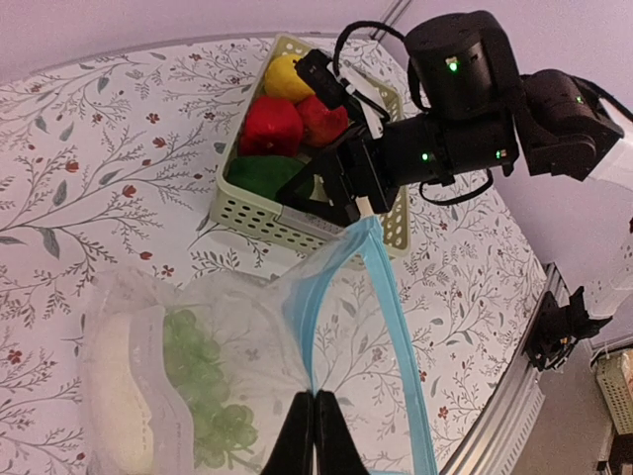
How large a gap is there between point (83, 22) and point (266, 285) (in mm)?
423

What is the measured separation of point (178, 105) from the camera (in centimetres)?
39.1

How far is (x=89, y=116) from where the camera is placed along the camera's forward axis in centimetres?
32.6

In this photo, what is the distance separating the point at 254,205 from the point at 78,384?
0.738 ft

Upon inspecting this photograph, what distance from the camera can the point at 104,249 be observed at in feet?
0.922

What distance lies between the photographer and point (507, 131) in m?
0.216

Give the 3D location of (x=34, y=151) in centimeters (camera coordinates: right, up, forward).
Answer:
(-30.9, 9.0, 27.7)

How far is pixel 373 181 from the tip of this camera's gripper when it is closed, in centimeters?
19.3

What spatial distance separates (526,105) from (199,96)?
386mm

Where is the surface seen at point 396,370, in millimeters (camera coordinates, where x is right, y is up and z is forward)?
(98, -162, 369)

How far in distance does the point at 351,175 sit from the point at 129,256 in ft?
0.721

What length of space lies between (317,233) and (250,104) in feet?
0.537

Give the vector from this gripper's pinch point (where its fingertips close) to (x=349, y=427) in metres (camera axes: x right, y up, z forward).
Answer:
(0.038, -0.152, 0.221)

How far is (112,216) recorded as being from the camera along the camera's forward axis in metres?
0.298

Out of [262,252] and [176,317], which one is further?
[262,252]

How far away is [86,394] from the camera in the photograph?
21.7cm

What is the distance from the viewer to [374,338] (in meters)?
0.376

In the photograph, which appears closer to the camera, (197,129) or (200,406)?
(200,406)

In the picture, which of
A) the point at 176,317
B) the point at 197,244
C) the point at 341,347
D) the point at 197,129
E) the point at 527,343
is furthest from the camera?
the point at 527,343

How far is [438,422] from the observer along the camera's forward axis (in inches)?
14.28

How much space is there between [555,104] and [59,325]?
43.8cm

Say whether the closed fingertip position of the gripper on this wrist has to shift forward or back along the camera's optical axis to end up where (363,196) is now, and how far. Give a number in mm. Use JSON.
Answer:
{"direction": "forward", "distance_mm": 179}

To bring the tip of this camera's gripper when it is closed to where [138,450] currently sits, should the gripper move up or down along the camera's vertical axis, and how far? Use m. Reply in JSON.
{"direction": "down", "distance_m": 0.116}

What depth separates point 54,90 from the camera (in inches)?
12.35

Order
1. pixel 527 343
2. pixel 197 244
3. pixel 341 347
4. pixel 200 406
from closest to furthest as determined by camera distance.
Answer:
pixel 200 406 < pixel 197 244 < pixel 341 347 < pixel 527 343

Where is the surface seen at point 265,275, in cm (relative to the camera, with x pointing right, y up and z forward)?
(-5.0, -4.4, 35.0)

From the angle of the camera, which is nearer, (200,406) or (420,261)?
(200,406)
